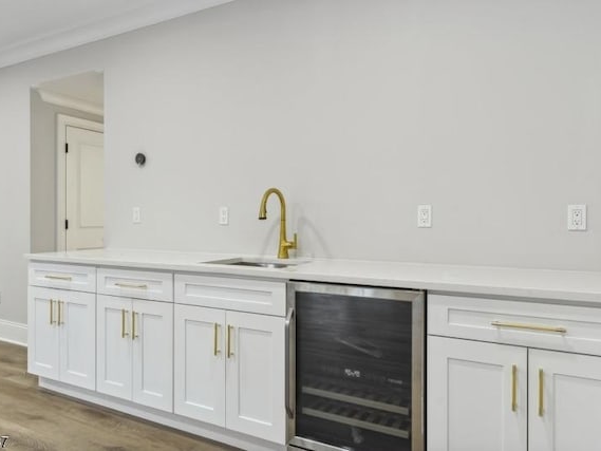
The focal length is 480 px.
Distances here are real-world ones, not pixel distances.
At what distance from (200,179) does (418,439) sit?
2.01 m

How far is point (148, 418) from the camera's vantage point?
259cm

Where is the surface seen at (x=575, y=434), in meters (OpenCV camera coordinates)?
(0.92, 0.70, 1.62)

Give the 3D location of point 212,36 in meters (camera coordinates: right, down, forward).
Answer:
(-0.56, -1.21, 3.04)

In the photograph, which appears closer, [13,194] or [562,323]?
[562,323]

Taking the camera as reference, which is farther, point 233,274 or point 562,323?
point 233,274

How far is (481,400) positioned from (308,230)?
1.30 metres

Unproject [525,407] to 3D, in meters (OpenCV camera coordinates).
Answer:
(0.79, 0.63, 1.69)

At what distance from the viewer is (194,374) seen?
2371 millimetres

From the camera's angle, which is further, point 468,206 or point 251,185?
point 251,185

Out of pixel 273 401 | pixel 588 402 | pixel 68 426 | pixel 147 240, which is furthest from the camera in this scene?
pixel 147 240

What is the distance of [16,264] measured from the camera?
13.7 feet

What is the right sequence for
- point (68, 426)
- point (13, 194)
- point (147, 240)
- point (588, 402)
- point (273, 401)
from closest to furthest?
1. point (588, 402)
2. point (273, 401)
3. point (68, 426)
4. point (147, 240)
5. point (13, 194)

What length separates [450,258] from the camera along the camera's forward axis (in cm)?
239

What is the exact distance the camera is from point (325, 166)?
8.75 feet

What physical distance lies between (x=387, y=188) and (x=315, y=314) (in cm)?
83

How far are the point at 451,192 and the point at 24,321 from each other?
12.2 ft

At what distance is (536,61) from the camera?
219 cm

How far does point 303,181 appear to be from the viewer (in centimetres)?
273

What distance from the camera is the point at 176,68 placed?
3.19 metres

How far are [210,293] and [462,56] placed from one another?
1.68 meters

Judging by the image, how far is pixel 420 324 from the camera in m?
1.84

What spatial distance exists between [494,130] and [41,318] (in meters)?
2.82
